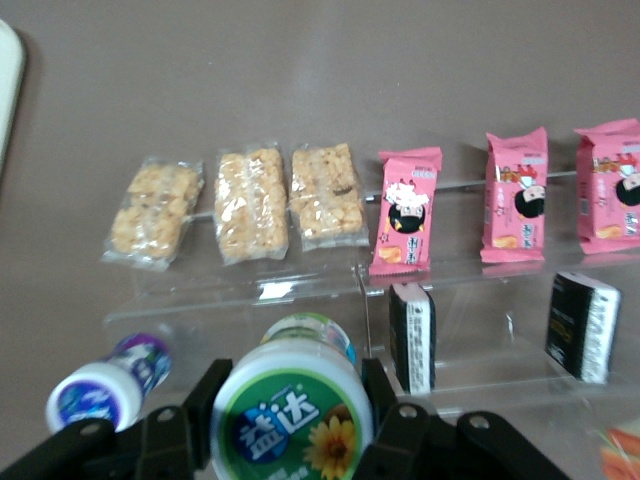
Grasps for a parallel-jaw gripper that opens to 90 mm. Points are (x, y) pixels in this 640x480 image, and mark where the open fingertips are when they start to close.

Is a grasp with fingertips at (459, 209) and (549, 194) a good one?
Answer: Yes

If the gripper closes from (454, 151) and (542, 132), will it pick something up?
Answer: No

